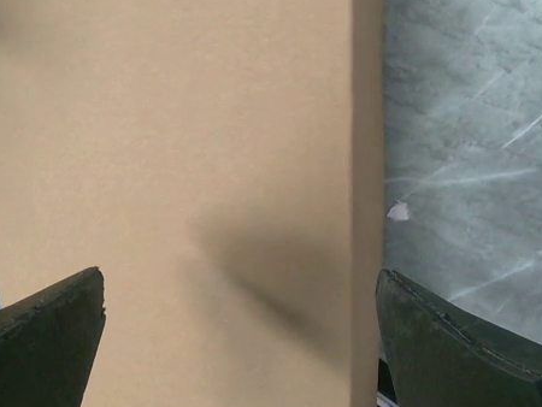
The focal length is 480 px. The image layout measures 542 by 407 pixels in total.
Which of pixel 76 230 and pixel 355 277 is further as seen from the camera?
pixel 76 230

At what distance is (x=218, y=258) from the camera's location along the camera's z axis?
17.6 centimetres

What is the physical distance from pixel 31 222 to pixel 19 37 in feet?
0.256

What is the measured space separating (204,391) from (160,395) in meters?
0.024

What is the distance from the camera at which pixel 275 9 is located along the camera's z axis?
14.5cm

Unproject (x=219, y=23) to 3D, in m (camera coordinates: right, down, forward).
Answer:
(-0.016, -0.058, 0.153)

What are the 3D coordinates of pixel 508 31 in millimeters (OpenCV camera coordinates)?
(88, -64, 180)

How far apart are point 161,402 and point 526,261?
0.171 m

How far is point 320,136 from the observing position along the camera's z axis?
150 mm

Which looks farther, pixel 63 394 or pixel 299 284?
pixel 299 284

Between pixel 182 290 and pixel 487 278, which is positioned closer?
pixel 182 290

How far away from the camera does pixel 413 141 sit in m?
0.205

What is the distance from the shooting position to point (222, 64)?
0.514 ft

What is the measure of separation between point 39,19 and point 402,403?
0.181m

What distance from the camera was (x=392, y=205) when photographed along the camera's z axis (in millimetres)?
217

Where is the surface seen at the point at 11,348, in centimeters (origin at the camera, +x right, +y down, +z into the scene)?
(-5.1, 2.9, 9.0)

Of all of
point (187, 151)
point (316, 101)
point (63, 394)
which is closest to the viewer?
point (63, 394)

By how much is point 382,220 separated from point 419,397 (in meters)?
0.109

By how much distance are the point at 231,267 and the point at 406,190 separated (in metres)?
0.088

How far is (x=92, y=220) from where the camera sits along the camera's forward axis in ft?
0.640

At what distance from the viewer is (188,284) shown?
18.5 centimetres

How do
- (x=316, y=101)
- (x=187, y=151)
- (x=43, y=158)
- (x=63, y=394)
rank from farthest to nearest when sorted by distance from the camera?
(x=43, y=158) → (x=187, y=151) → (x=316, y=101) → (x=63, y=394)

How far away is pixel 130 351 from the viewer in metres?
0.208
